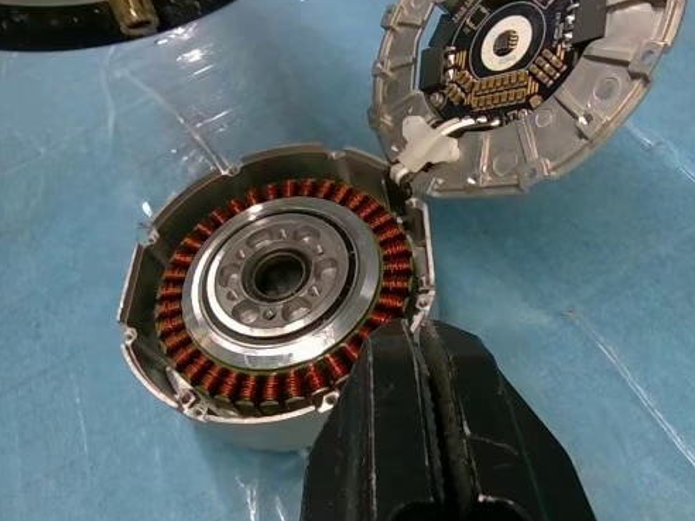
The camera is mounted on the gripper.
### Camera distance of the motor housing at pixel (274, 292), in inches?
6.6

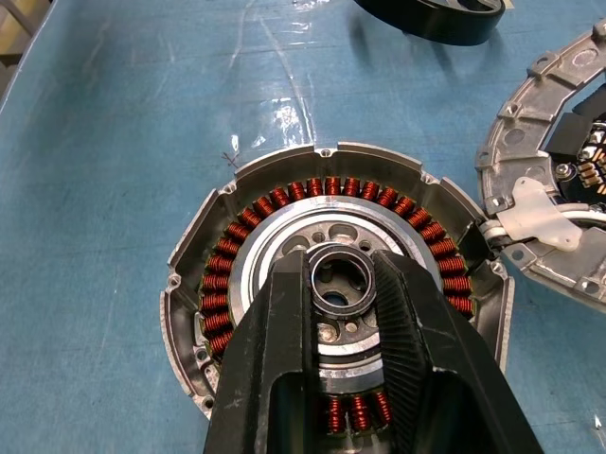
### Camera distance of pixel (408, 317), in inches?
2.7

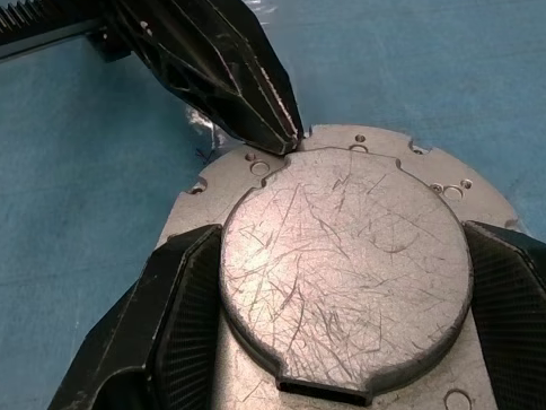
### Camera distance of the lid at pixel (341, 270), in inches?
3.5

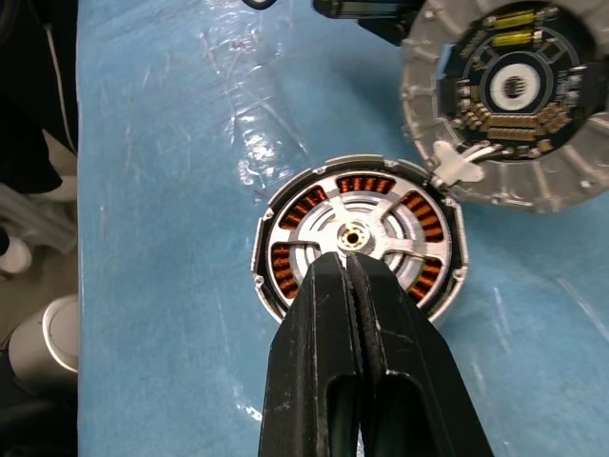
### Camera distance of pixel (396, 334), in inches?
2.6

